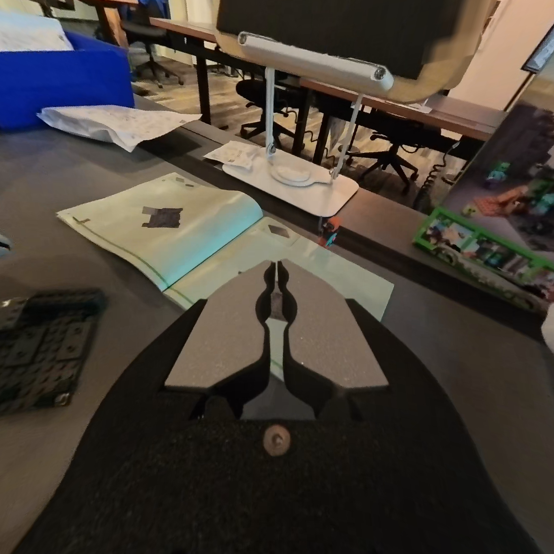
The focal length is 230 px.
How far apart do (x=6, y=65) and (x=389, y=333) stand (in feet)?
2.120

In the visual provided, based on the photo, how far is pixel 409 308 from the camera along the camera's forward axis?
26.6 centimetres

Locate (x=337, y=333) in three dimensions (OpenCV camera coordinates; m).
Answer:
(0.021, 0.019, 0.080)

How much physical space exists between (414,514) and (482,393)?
24.6 cm

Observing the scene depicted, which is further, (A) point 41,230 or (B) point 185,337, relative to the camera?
(A) point 41,230

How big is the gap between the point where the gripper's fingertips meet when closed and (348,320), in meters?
0.069

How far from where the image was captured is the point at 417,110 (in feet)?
3.759

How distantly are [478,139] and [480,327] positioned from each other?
130.6 centimetres

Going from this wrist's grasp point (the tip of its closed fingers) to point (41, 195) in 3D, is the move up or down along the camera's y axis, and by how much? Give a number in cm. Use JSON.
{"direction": "up", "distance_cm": 10.0}

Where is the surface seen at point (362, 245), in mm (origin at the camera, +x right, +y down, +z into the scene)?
(122, -44, 331)

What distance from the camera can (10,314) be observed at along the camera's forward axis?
0.637ft

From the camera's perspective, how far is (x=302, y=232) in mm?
332

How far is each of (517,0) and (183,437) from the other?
23.120ft

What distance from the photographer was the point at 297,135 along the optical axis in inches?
73.48

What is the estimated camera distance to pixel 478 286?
30.7cm

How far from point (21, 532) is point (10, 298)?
175 mm

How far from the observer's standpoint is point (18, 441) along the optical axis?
14.8 centimetres

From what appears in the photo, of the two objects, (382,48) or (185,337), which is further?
(382,48)

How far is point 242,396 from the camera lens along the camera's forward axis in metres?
0.071

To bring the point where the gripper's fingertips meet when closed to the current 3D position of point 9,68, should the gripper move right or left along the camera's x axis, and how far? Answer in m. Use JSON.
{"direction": "left", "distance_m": 0.425}

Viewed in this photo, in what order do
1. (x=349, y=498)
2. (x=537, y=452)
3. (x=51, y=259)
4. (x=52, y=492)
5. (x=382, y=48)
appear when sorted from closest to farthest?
(x=349, y=498) < (x=52, y=492) < (x=537, y=452) < (x=51, y=259) < (x=382, y=48)

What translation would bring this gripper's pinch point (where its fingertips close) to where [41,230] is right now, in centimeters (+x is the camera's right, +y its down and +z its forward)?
(-27.3, -4.6, 12.4)

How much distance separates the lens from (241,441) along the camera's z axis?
0.161 feet

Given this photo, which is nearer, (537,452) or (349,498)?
(349,498)

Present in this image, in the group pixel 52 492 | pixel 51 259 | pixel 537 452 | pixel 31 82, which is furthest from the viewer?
pixel 31 82

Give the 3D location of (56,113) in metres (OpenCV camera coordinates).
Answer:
(-0.383, -0.285, 0.405)

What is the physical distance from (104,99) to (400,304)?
70.5 centimetres
